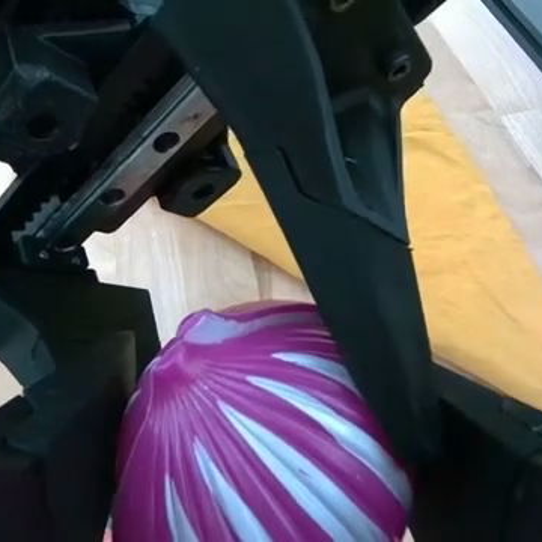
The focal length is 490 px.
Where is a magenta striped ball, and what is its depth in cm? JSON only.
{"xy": [258, 461], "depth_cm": 7.1}
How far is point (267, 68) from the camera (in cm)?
7.6
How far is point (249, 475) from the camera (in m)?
0.07
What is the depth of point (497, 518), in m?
0.06
